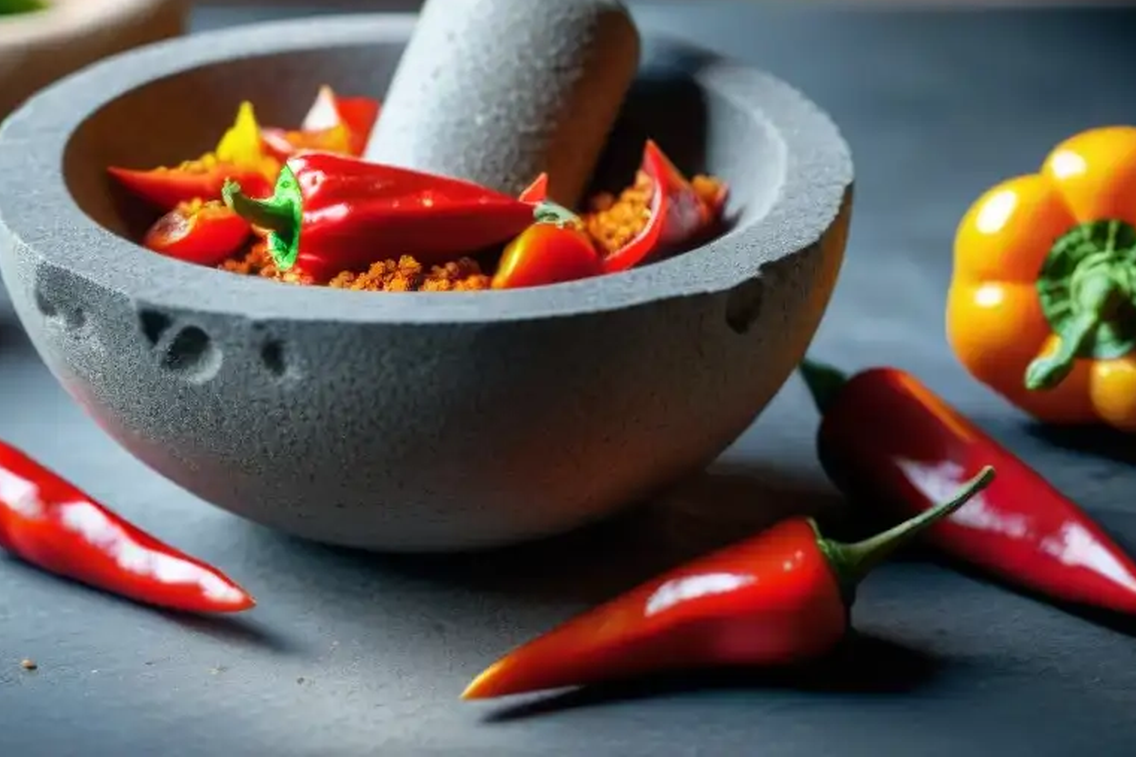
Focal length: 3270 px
**Question:** What length does the stone mortar have, in meters?
**Answer:** 0.152 metres

**Question:** Quick one: is the sliced pepper segment at (208, 169) under 0.02 metres wide? Answer yes or no.
**Answer:** yes

**Question:** What size is the red chili pepper at (714, 611) along its longest edge, in meters?
**Answer:** 0.107 metres

